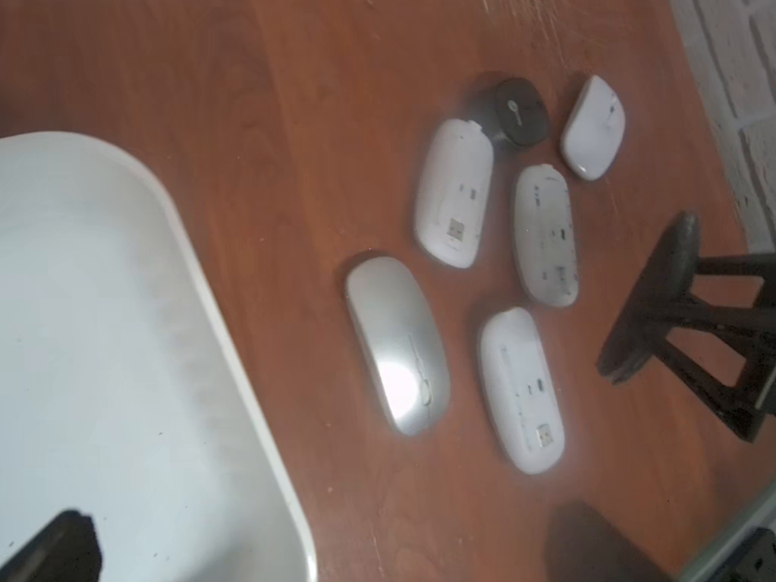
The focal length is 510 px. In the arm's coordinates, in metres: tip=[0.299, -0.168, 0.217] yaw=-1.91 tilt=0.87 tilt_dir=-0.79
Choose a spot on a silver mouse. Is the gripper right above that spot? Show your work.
Silver mouse: pixel (397, 331)
Where the gripper would land: (152, 440)
Error right in the image ~ 0.146 m
Error up in the image ~ 0.057 m
Image right, in the arm's axes = (cos(yaw), sin(yaw)) = (cos(-1.91), sin(-1.91)) = (-0.333, -0.943)
Image up, in the arm's axes = (-sin(yaw), cos(yaw)) = (0.943, -0.333)
Move = error right * image right + error up * image up = 0.146 * (-0.333, -0.943) + 0.057 * (0.943, -0.333) = (0.005, -0.157) m
New position = tip + move = (0.299, -0.168) + (0.005, -0.157) = (0.304, -0.325) m
Distance to move = sqrt(0.005**2 + (-0.157)**2) = 0.157 m
Lined up (within 0.02 m)? 0.157 >= 0.02, so no
